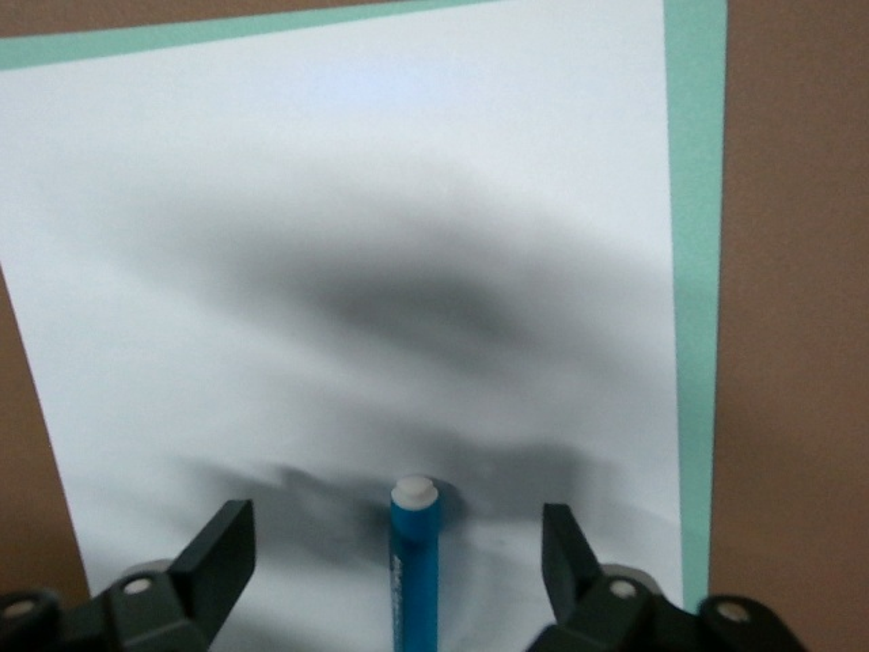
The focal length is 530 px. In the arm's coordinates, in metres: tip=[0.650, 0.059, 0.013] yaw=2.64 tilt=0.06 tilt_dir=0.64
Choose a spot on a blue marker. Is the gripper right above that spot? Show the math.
Blue marker: at (412, 571)
Going straight down, the gripper lands at: (403, 515)
Offset right in the picture: about 0.002 m
Offset up in the picture: about -0.021 m
Picture right, in the arm's axes = (cos(yaw), sin(yaw)) = (cos(2.64), sin(2.64)) = (-0.877, 0.481)
Picture up, in the arm's axes = (-sin(yaw), cos(yaw)) = (-0.481, -0.877)
Move = offset right * picture right + offset up * picture up = 0.002 * (-0.877, 0.481) + (-0.021) * (-0.481, -0.877) = (0.008, 0.019) m
Goal = tip + move = (0.650, 0.059) + (0.008, 0.019) = (0.658, 0.078) m
Distance to move = sqrt(0.008^2 + 0.019^2) = 0.021 m
Lined up (within 0.02 m)? 0.021 >= 0.02, so no
